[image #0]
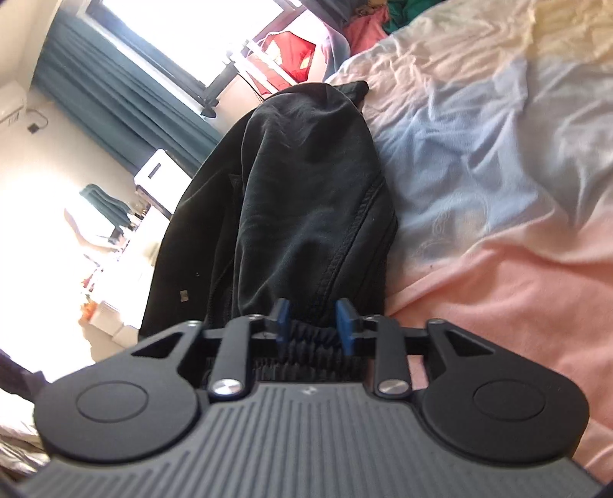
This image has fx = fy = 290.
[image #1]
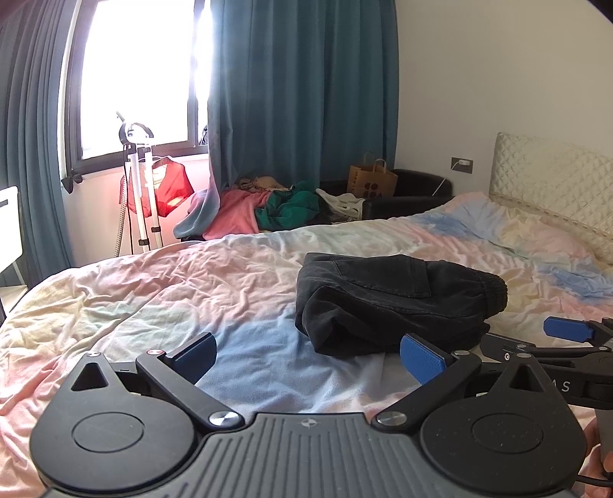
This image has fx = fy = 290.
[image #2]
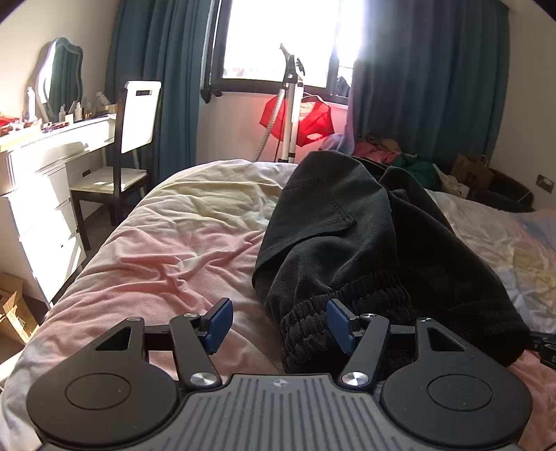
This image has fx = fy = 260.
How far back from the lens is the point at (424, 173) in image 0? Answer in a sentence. Its depth is about 27.0 centimeters.
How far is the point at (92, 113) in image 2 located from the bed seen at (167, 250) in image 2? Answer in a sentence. The distance is about 160.2 centimeters.
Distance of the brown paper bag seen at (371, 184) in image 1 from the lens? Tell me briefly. Somewhere near 189.6 centimeters.
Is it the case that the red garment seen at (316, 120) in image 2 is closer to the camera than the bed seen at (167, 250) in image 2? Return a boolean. false
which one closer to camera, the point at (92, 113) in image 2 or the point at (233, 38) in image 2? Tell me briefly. Closer: the point at (92, 113) in image 2
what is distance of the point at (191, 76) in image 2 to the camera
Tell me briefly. 147.6 centimeters or so.
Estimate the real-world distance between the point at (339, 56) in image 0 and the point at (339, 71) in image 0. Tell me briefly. Straight line: 75.0 centimeters.
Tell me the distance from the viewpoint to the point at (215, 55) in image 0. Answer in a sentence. It's roughly 160.7 centimeters from the lens.
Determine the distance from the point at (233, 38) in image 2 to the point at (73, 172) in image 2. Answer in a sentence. My estimate is 148.1 centimeters.
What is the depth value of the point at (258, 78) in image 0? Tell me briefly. 110.5 centimeters from the camera.
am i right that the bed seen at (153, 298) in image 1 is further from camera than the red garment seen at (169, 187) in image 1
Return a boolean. false
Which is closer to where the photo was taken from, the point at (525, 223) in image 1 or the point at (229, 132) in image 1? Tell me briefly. The point at (525, 223) in image 1, it seems.
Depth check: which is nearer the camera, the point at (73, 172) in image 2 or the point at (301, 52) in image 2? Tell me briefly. The point at (73, 172) in image 2, I think.
